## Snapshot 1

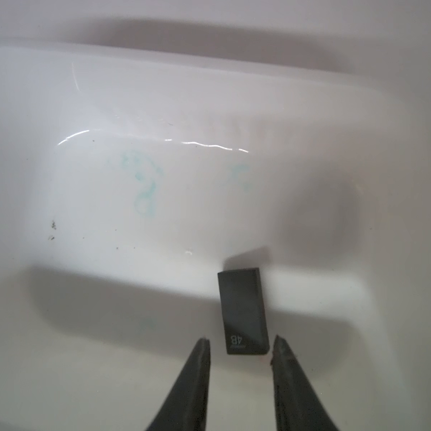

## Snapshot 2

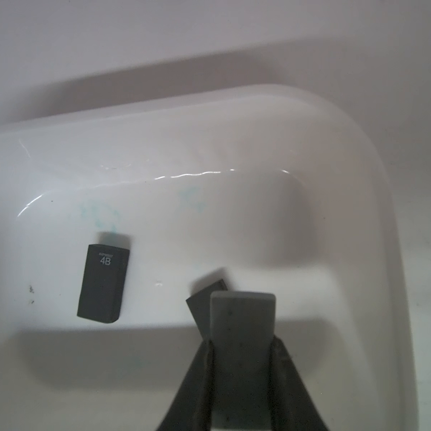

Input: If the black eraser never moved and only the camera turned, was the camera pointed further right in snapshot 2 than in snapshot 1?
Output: yes
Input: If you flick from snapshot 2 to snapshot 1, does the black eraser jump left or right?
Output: right
